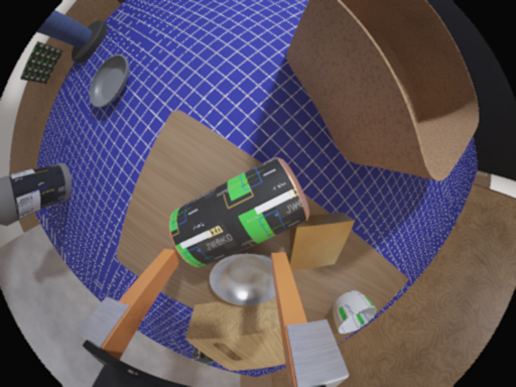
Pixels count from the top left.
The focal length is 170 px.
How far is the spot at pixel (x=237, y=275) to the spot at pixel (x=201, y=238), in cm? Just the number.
11.4
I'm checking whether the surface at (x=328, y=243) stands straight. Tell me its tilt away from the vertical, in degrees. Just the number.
71
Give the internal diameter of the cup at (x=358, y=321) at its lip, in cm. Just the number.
7.3
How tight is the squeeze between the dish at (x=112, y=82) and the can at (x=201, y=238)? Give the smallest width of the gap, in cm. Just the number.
17.1
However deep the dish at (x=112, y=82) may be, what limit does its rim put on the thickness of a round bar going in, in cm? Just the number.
7.5
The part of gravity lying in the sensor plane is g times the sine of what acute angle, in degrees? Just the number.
14
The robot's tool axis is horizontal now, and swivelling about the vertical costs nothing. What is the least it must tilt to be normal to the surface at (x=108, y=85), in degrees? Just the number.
89
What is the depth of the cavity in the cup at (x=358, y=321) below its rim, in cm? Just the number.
4.6
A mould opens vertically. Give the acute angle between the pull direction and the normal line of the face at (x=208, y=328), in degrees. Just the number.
90
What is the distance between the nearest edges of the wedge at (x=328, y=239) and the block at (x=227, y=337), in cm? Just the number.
3.6
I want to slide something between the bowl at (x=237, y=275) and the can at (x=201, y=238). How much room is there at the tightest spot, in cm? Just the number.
0.8
